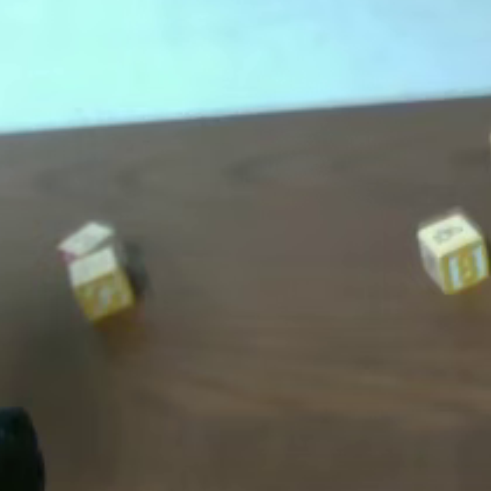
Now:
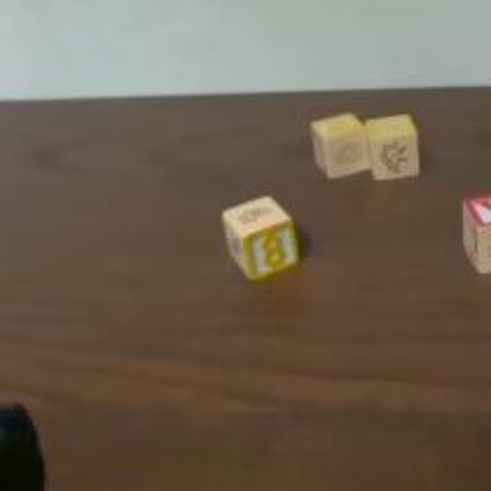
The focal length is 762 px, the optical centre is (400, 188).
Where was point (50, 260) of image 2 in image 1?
[262, 274]
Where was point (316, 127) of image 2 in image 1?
out of view
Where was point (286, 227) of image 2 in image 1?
[478, 246]
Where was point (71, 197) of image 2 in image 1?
[273, 212]
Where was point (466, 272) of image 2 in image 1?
out of view
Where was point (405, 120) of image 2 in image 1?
out of view
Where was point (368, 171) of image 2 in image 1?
out of view
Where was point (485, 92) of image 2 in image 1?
out of view
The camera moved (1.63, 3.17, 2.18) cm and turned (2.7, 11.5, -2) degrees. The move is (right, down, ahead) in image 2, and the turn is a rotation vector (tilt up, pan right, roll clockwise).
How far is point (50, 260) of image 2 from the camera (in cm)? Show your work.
Same point in image 1: (262, 274)
Lens distortion: small
Corrected for the turn = (262, 274) rotated by (-2.7, -11.5, 2) degrees = (90, 309)
Parallax in y = 309 - 260 = 49 px
Pixels from centre = 309 - 188 = 121 px
Depth = (focal length × move down - pixels from centre × move ahead) / parallax = (762 × 3.17 - 121 × 2.18) / 49 = (2415.54 - 263.78) / 49 = 2151.76 / 49 = 43.9 cm
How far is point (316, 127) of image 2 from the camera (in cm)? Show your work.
Same point in image 1: out of view, so can't triangulate
Depth ≈ 49.3 cm
